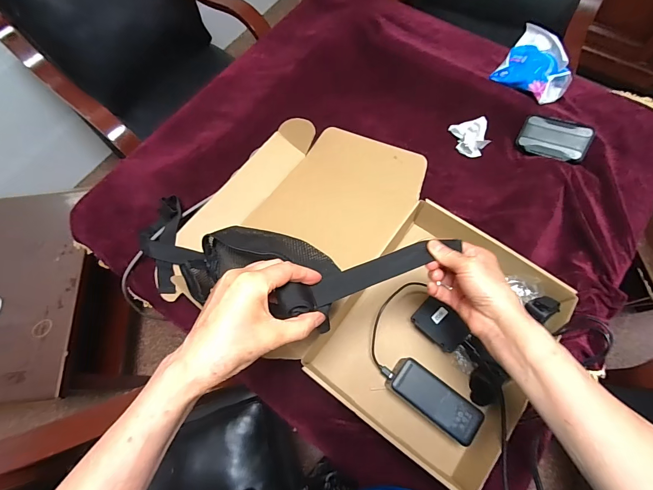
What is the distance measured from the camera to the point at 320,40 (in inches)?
33.34

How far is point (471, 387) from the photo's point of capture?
53.0cm

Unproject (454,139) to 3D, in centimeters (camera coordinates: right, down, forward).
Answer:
(28.0, -23.2, 75.3)

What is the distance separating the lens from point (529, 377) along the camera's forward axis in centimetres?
32.2

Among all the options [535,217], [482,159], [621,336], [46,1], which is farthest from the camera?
[621,336]

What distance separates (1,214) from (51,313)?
419mm

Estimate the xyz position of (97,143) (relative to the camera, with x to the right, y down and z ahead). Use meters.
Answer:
(-1.177, -0.521, 1.758)

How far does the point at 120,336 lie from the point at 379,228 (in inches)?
39.76

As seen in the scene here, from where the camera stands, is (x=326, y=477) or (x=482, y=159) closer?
(x=326, y=477)

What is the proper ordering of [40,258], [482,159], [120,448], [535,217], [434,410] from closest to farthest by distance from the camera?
[120,448] → [434,410] → [535,217] → [482,159] → [40,258]

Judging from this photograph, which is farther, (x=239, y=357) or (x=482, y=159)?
(x=482, y=159)

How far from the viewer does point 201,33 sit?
127.3cm

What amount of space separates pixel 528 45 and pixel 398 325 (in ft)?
2.169

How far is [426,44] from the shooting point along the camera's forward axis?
0.830 m

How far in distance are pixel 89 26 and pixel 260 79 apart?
2.173ft

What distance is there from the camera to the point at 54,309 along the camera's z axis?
0.930 meters

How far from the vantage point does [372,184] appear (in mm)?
621

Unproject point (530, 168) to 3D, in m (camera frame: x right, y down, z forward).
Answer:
(0.414, -0.155, 0.697)

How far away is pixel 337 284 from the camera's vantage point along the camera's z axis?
0.568 m

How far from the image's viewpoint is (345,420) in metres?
0.549

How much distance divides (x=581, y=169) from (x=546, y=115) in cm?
13.8

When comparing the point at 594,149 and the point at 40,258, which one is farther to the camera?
the point at 40,258

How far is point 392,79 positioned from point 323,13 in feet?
0.963
